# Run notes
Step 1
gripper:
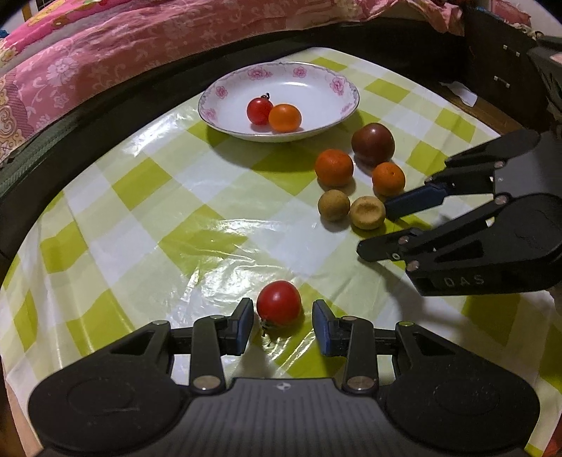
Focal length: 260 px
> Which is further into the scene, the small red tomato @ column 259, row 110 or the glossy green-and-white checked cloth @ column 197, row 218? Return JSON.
{"answer": "small red tomato"}
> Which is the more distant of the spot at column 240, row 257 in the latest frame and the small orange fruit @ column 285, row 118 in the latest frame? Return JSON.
{"answer": "small orange fruit @ column 285, row 118 in the latest frame"}
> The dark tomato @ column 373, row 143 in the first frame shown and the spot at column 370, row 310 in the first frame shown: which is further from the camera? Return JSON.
{"answer": "dark tomato @ column 373, row 143 in the first frame shown"}
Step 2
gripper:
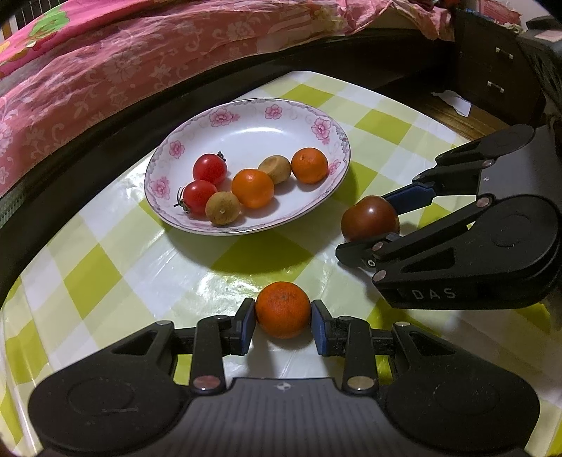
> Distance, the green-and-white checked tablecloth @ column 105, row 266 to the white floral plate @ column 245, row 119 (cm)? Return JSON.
{"answer_cm": 21.0}
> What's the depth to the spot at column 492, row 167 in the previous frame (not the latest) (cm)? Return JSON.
{"answer_cm": 11.7}
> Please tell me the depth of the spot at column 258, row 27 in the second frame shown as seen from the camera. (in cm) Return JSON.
{"answer_cm": 27.0}
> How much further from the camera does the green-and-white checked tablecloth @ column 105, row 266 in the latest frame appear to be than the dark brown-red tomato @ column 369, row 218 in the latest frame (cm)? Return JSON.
{"answer_cm": 2.9}
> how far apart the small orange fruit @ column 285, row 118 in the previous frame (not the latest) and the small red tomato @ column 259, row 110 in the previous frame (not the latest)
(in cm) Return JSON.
{"answer_cm": 3.1}
